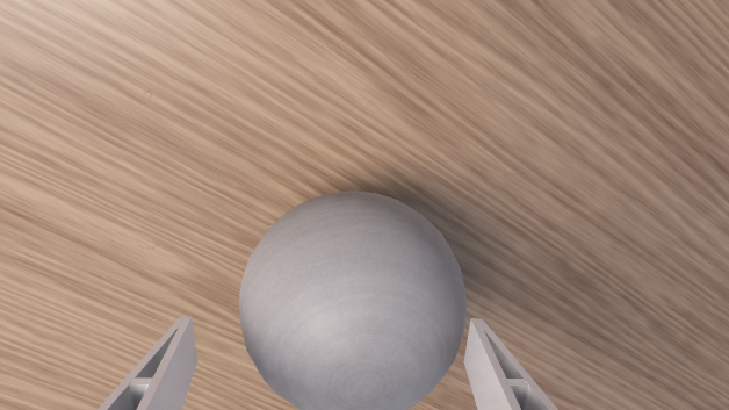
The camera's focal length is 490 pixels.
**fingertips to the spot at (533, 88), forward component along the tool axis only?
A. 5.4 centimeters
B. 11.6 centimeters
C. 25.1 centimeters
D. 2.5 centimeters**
A

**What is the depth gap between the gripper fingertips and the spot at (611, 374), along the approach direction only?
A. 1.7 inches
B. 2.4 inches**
B

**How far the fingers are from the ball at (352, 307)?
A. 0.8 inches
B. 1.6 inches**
A

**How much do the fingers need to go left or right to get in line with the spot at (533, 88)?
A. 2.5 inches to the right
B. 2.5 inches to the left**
A

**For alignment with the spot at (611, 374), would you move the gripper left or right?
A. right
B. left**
A

